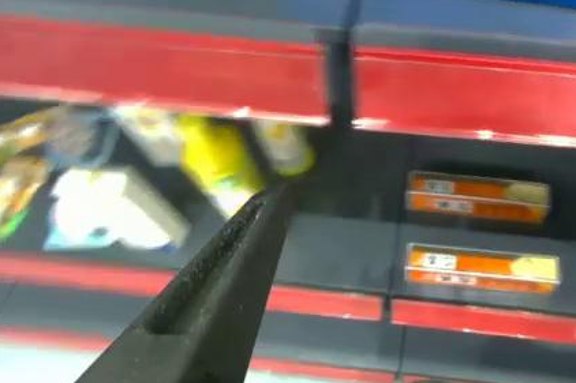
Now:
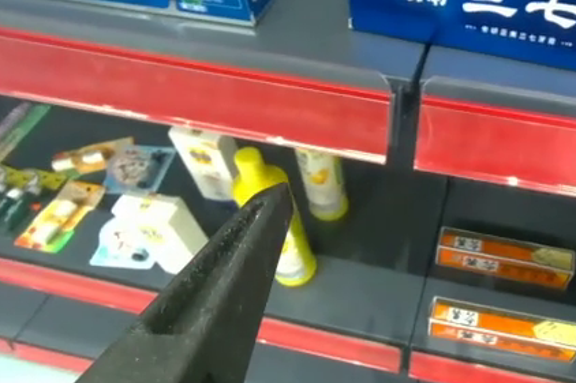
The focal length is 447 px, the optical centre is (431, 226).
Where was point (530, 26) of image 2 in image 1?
out of view
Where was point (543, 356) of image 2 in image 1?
[523, 291]
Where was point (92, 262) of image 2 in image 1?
[48, 243]
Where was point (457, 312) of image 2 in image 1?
[434, 257]
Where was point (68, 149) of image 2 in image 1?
[3, 123]
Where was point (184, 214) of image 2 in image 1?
[140, 185]
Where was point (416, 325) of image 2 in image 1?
[394, 271]
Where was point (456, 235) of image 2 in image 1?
[426, 178]
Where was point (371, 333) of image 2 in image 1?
[349, 285]
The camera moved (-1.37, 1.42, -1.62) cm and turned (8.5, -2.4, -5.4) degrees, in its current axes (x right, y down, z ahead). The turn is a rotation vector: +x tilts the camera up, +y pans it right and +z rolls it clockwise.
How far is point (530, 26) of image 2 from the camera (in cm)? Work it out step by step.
Same point in image 1: out of view, so can't triangulate
Depth by eye ≈ 23.1 cm
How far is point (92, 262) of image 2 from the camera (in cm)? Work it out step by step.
Same point in image 1: (48, 243)
Lens distortion: too large to triangulate
Depth by eye ≈ 61.7 cm
